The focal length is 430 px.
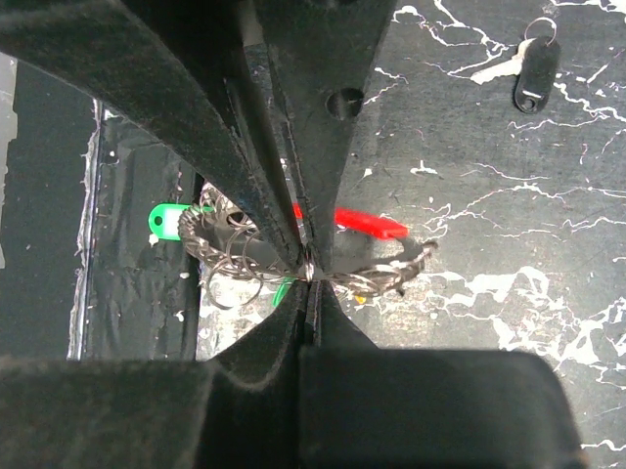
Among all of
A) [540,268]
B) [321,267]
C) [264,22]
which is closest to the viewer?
[264,22]

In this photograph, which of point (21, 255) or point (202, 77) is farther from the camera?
point (21, 255)

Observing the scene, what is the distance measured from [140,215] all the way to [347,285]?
167mm

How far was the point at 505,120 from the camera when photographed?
261mm

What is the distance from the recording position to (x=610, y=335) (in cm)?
25.4

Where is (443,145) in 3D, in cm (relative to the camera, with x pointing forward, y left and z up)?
(26.2, -8.2, 5.6)

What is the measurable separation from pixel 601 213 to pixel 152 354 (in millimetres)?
296

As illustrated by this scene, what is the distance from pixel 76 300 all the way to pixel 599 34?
368mm

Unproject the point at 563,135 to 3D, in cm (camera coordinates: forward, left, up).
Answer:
(25.9, -15.8, 6.3)

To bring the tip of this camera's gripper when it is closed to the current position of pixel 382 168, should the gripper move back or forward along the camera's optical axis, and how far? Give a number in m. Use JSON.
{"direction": "forward", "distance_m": 0.114}

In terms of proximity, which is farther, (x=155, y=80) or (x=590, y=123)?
(x=590, y=123)

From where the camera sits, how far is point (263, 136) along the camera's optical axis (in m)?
0.104

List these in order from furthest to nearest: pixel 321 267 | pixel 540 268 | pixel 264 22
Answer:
pixel 540 268
pixel 321 267
pixel 264 22

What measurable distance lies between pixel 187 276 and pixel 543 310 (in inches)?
8.80

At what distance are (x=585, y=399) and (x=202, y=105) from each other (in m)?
0.288

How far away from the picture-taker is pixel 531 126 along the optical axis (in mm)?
260

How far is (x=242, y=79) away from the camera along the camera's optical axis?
91 mm

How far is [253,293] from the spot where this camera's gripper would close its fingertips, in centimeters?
12.2

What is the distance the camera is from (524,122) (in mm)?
260

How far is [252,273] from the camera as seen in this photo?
17.5cm

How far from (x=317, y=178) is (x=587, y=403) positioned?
25.4 centimetres

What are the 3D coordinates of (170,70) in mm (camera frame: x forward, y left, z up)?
(69, 23, 26)

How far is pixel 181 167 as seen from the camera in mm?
271

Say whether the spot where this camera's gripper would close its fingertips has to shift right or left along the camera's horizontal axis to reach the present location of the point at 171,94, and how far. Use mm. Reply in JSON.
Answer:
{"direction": "left", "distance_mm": 24}

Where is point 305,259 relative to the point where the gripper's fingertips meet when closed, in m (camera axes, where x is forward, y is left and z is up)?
(0.003, 0.002, 0.010)

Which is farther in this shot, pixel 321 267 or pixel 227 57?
pixel 321 267

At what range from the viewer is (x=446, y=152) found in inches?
10.30
